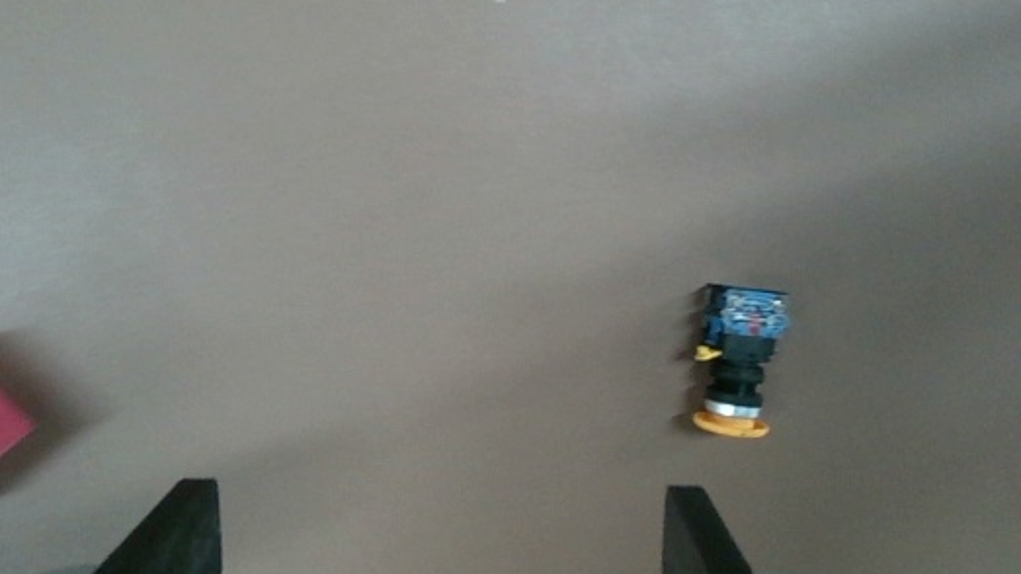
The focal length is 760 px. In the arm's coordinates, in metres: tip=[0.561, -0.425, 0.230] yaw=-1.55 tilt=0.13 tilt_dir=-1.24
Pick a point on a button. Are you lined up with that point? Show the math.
Button: at (738, 358)
Going straight down, the gripper lands at: (416, 340)
Error right in the image ~ 0.165 m
Error up in the image ~ -0.011 m
Image right, in the arm's axes = (cos(yaw), sin(yaw)) = (cos(-1.55), sin(-1.55)) = (0.021, -1.000)
Image up, in the arm's axes = (-sin(yaw), cos(yaw)) = (1.000, 0.021)
Move = error right * image right + error up * image up = 0.165 * (0.021, -1.000) + (-0.011) * (1.000, 0.021) = (-0.008, -0.165) m
New position = tip + move = (0.561, -0.425) + (-0.008, -0.165) = (0.553, -0.590) m
Distance to move = sqrt((-0.008)**2 + (-0.165)**2) = 0.165 m
Lined up (within 0.02 m)? 0.165 >= 0.02, so no
